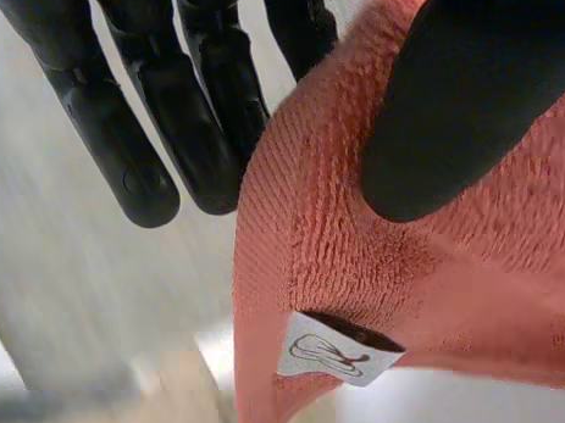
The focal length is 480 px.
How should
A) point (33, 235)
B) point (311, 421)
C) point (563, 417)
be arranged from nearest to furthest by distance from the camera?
point (563, 417) < point (311, 421) < point (33, 235)

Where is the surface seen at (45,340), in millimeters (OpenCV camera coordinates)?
(-304, 166, 606)

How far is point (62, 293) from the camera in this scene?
0.602 meters

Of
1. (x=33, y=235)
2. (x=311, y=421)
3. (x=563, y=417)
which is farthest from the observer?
(x=33, y=235)

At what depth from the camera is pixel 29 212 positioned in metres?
0.583

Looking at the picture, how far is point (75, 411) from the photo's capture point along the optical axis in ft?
1.426

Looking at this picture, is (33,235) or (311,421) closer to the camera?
(311,421)

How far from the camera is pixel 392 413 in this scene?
14.23 inches

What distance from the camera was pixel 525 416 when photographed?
310 millimetres

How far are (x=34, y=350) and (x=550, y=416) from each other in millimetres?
578

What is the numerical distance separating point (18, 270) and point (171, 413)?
1.137 feet

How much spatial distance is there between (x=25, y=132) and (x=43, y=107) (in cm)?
3.7

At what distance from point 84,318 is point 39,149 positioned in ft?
0.722

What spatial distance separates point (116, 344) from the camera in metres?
0.621

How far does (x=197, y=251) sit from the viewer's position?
24.42 inches

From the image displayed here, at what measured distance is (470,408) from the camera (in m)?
0.335

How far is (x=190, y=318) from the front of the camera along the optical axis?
24.84 inches

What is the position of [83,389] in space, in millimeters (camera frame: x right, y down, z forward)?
(-262, 235, 621)

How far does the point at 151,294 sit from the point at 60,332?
0.126 metres

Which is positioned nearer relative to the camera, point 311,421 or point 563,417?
point 563,417

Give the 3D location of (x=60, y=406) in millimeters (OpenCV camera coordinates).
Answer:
(-213, 187, 451)

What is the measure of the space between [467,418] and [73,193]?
49.4cm
